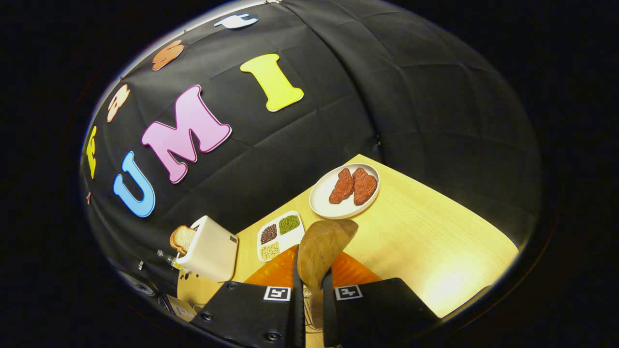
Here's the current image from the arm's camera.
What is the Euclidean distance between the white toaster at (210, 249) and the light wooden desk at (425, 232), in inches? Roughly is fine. Roughly 22 in
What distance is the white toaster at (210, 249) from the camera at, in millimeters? Roughly 345 mm
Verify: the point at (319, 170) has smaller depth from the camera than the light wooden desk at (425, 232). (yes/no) No
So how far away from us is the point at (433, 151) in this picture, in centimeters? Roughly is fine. Roughly 58 cm
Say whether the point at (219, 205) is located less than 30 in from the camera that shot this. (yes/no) Yes
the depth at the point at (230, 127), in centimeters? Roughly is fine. Roughly 53 cm
